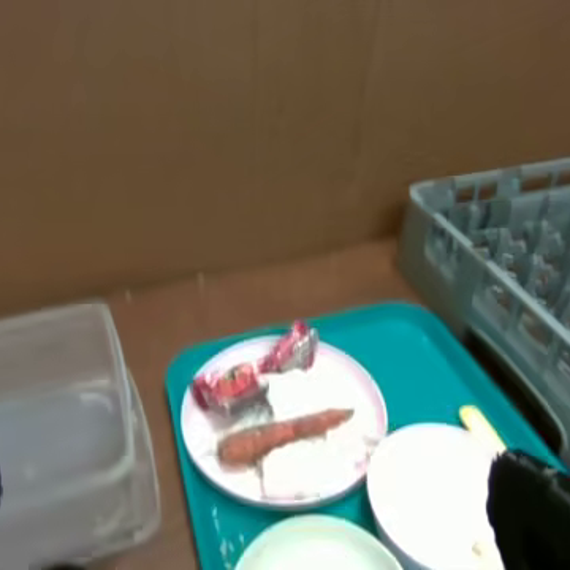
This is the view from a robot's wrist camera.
Q1. Need to move the gripper away from the white bowl near (428, 472) — which way sideways should it go?
[A] left
[B] right
A1. [A]

Q2. The white bowl near (428, 472): which way does the pink plate near (312, 469) have to move to get there, right or left?
[A] right
[B] left
A2. [A]

Q3. Does the gripper move toward the small bowl near (312, 540) when it travels right?
[A] Yes
[B] No
A3. [A]

